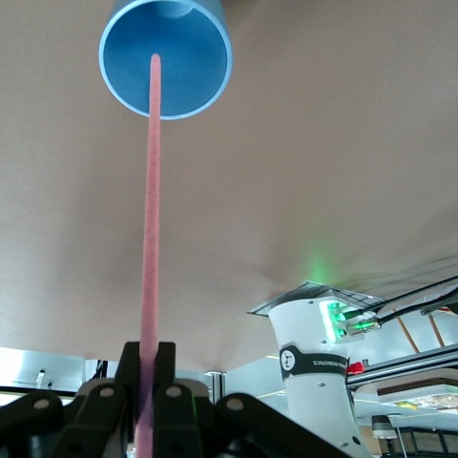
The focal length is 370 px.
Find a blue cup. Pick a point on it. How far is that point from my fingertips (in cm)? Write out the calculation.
Where the fingertips would meet: at (152, 364), depth ≈ 16.4 cm
Blue cup: at (185, 31), depth ≈ 24.4 cm
Ahead = object depth - fingertip depth = 24.4 - 16.4 = 8.0 cm
Right of the fingertips ≈ 1.7 cm
Down from the fingertips ≈ -19.2 cm
Total distance = √(ahead² + right² + down²) = √(8.0² + 1.7² + (-19.2)²) = 20.9 cm
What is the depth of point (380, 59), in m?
0.32
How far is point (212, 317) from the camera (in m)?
0.84
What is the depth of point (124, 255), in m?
0.61
